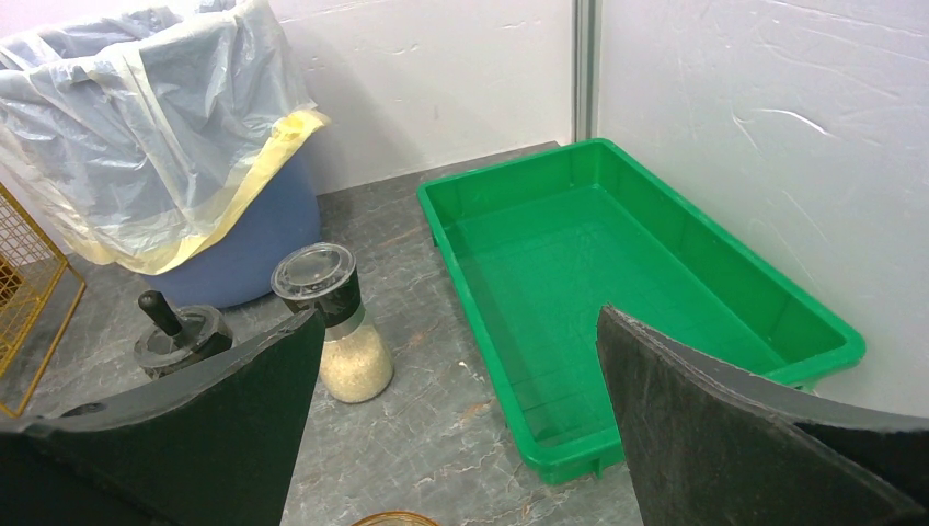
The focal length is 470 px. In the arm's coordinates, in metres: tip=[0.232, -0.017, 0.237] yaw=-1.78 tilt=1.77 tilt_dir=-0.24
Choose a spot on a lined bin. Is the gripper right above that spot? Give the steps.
Lined bin: at (142, 122)
Going straight down, the gripper lands: below the image
Gap right in the image ≈ -0.239 m
Gap up in the image ≈ 0.235 m
Image right, in the arm's axes = (cos(yaw), sin(yaw)) = (cos(-1.78), sin(-1.78)) = (-0.208, -0.978)
Image up, in the arm's axes = (-sin(yaw), cos(yaw)) = (0.978, -0.208)
Move = gap right · image right + gap up · image up = -0.239 · (-0.208, -0.978) + 0.235 · (0.978, -0.208) = (0.280, 0.185) m
New position = tip + move = (0.232, -0.017) + (0.280, 0.185) = (0.512, 0.168) m
Distance to move = √(0.280² + 0.185²) = 0.336 m
Lined up (within 0.02 m)? 0.336 ≥ 0.02, so no
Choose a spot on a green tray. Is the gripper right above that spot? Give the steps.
Green tray: at (615, 263)
Going straight down, the gripper lands: below the image
Gap right in the image ≈ 0.130 m
Gap up in the image ≈ 0.282 m
Image right, in the arm's axes = (cos(yaw), sin(yaw)) = (cos(-1.78), sin(-1.78)) = (-0.208, -0.978)
Image up, in the arm's axes = (-sin(yaw), cos(yaw)) = (0.978, -0.208)
Move = gap right · image right + gap up · image up = 0.130 · (-0.208, -0.978) + 0.282 · (0.978, -0.208) = (0.249, -0.186) m
New position = tip + move = (0.232, -0.017) + (0.249, -0.186) = (0.481, -0.203) m
Distance to move = √(0.249² + (-0.186)²) = 0.311 m
Lined up (within 0.02 m)? 0.311 ≥ 0.02, so no
